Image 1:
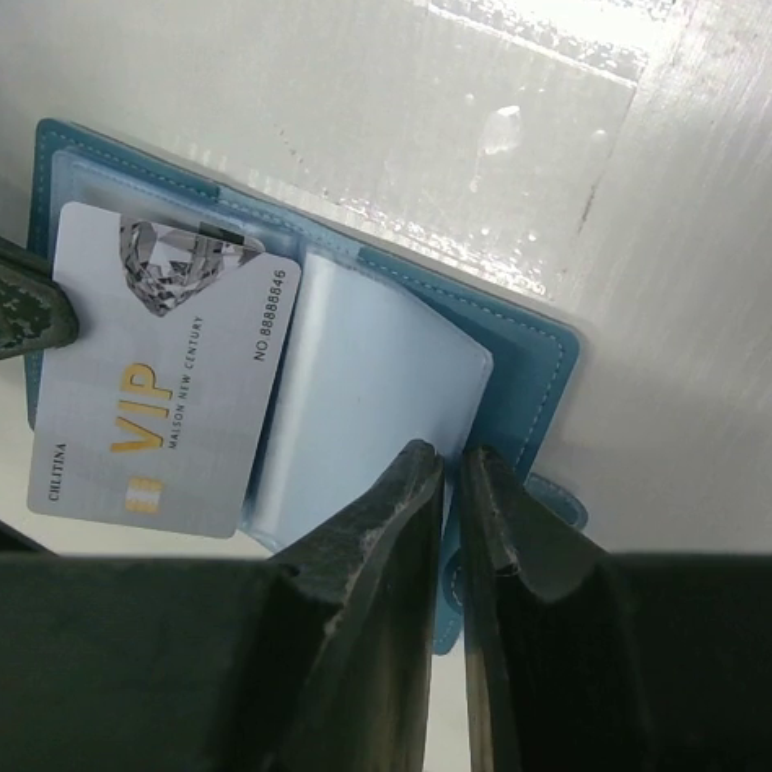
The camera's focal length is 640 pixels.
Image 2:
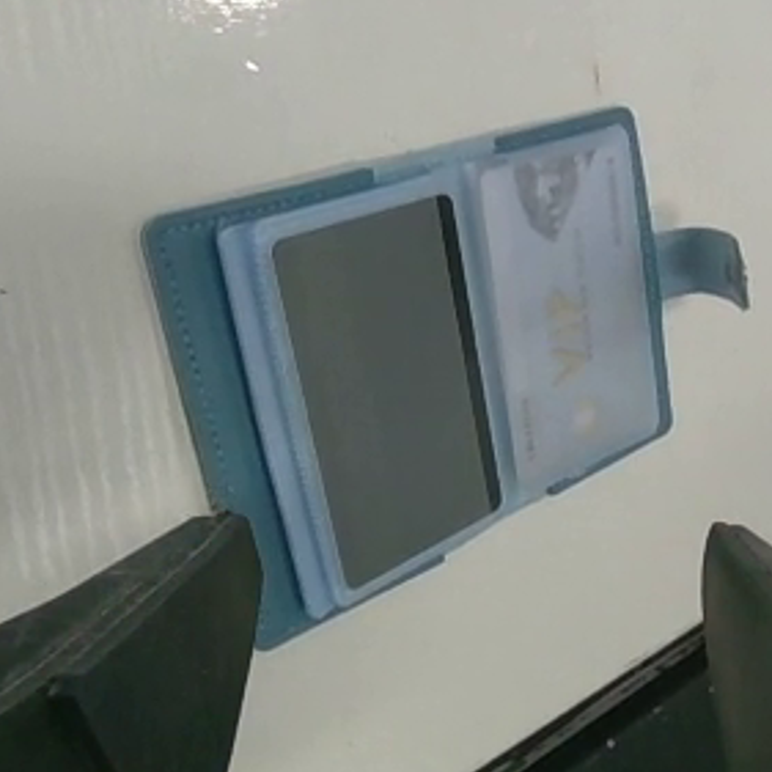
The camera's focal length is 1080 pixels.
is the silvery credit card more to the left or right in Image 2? right
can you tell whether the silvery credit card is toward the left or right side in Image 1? left
